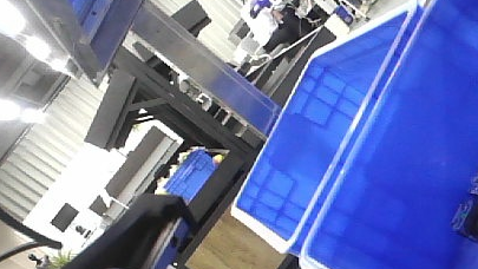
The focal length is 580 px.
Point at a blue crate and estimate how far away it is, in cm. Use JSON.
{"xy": [344, 77], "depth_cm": 104.8}
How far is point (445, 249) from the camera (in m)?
0.631
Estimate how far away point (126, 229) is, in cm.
18.1
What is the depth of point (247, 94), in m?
1.092
